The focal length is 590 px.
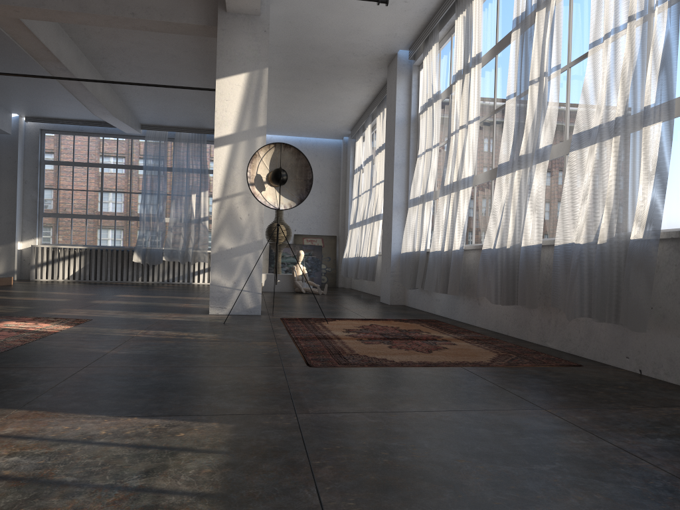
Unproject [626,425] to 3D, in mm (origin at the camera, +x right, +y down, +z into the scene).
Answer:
(1064, 640, 2392)

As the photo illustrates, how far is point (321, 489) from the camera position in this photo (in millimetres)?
1615

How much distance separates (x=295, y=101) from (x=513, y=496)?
453 inches

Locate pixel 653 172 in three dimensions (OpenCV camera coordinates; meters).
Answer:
(1.66, -0.55, 3.38)

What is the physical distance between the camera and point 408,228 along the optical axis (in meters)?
8.65

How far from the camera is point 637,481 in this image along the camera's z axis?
5.74 ft

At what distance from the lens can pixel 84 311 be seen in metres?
6.68

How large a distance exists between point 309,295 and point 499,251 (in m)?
6.37

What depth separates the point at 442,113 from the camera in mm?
8029

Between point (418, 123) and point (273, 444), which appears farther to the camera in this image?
point (418, 123)

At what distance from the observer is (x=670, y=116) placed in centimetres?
333

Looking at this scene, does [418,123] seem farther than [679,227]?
Yes

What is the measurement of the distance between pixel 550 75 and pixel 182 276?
12.0 metres

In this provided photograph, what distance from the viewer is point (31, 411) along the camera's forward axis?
7.66ft

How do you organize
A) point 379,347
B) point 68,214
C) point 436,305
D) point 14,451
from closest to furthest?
point 14,451 → point 379,347 → point 436,305 → point 68,214

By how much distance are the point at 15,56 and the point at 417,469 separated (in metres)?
11.0

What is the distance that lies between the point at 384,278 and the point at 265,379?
6.64 metres

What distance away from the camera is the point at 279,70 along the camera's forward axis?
10.3 m

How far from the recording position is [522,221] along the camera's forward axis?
4974 millimetres

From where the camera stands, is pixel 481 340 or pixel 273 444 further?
pixel 481 340

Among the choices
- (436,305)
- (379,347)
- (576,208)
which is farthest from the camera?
(436,305)

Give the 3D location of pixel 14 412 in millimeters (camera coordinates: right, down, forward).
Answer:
(-1376, 568, 2307)

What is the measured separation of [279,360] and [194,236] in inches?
464
